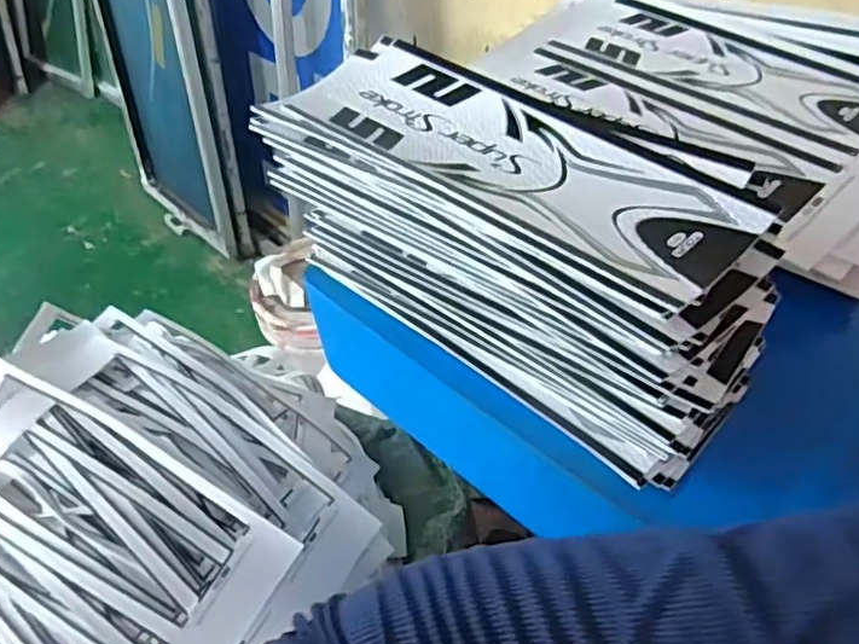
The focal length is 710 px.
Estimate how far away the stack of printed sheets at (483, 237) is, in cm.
42.1
